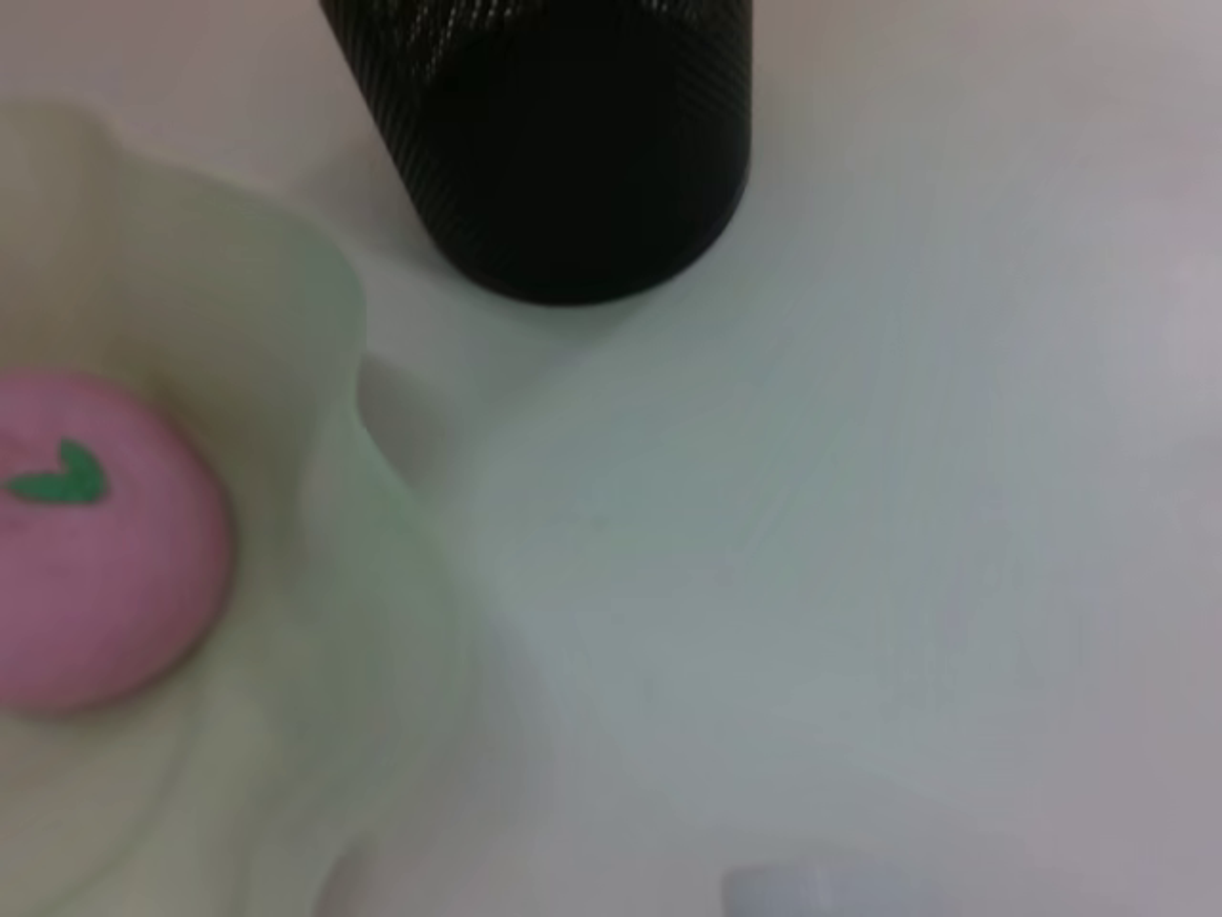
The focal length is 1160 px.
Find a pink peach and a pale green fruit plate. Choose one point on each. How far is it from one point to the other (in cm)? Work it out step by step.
Pink peach: pixel (88, 547), depth ≈ 20.5 cm
Pale green fruit plate: pixel (287, 346), depth ≈ 21.5 cm
Difference across the image ≈ 4.8 cm
Depth difference = 21.5 - 20.5 = 1.0 cm
Distance = sqrt(difference across the image^2 + depth difference^2) = sqrt(4.8^2 + 1.0^2) = 4.9 cm
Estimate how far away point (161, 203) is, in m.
0.215
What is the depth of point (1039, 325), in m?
0.241
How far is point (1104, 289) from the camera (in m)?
0.243
